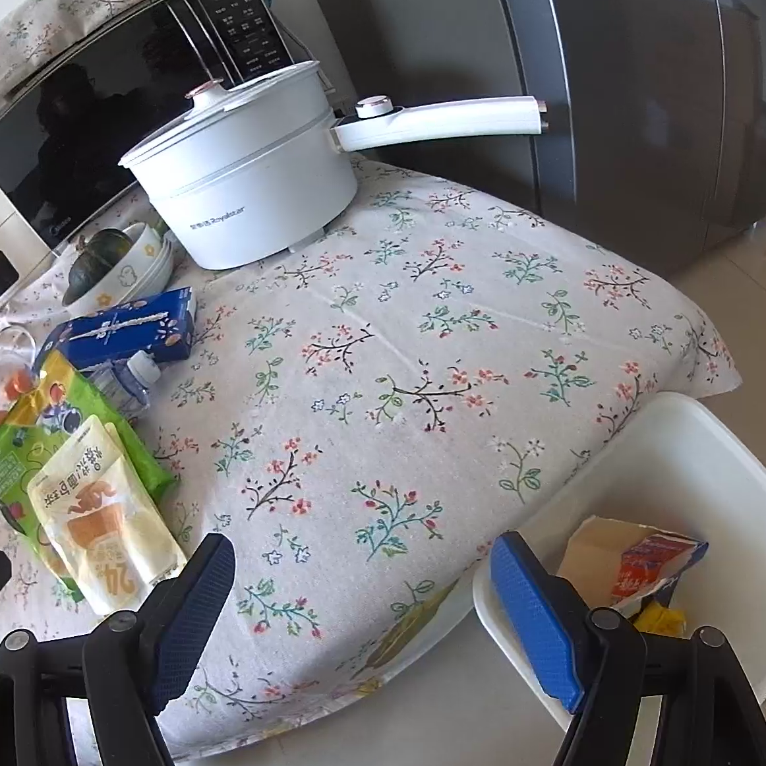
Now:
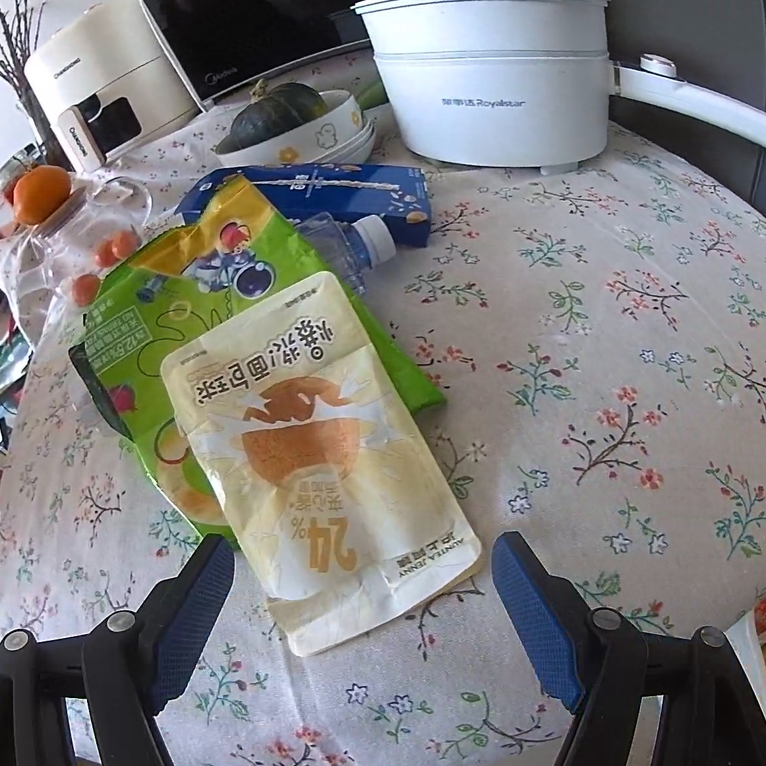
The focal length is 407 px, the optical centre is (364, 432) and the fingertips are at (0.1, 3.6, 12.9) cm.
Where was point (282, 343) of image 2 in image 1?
[80, 464]
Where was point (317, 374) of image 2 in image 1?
[100, 479]
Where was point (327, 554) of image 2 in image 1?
[116, 584]
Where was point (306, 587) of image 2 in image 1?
[109, 606]
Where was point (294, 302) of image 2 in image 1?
[81, 437]
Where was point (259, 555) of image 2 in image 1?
[86, 589]
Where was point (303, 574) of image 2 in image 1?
[106, 598]
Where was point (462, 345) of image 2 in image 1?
[193, 435]
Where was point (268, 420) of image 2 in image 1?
[80, 511]
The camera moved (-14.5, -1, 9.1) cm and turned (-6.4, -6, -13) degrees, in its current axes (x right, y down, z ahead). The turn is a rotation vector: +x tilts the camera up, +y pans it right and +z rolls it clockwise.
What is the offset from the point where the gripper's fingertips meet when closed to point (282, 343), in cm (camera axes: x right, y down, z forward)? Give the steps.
In image 1: (80, 464)
Lens distortion: too large to triangulate
Depth by eye ≈ 17.7 cm
Right of the camera ≈ -3.7 cm
Down from the camera ≈ -4.0 cm
Offset = (right, down, depth) - fingertips = (-3.7, -4.0, 17.7) - (0.1, 3.6, 12.9) = (-3.8, -7.6, 4.8) cm
If I closed now, would that point be between the fingertips? no
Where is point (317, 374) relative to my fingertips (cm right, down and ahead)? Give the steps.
In image 1: (100, 479)
Lens distortion: too large to triangulate
Depth by eye ≈ 17.8 cm
Right of the camera = (x - centre x) · depth / focal length = (317 - 364) · 17.8 / 407 = -2.1 cm
Down from the camera = (y - centre y) · depth / focal length = (374 - 432) · 17.8 / 407 = -2.5 cm
Offset = (right, down, depth) - fingertips = (-2.1, -2.5, 17.8) - (0.1, 3.6, 12.9) = (-2.2, -6.1, 4.9) cm
If I closed now, would that point be between the fingertips? no
